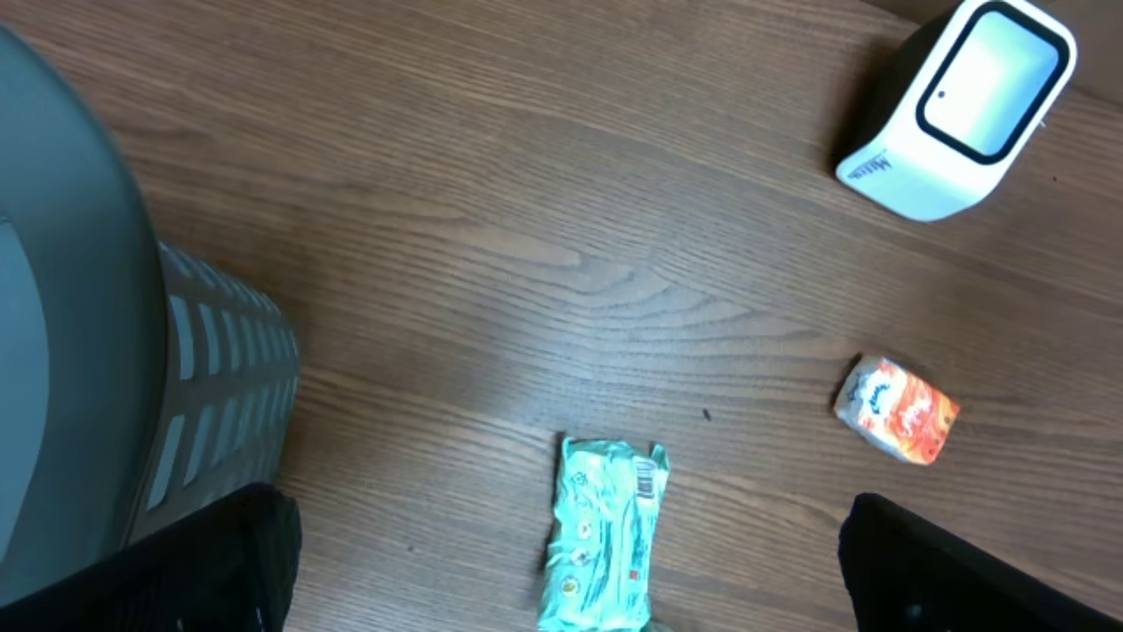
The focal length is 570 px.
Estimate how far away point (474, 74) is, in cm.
39.0
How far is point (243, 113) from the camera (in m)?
0.366
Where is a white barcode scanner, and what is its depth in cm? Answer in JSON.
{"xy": [979, 69], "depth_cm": 35.6}
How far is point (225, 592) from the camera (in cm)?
8.0
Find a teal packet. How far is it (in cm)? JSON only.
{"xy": [609, 480], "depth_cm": 37.1}
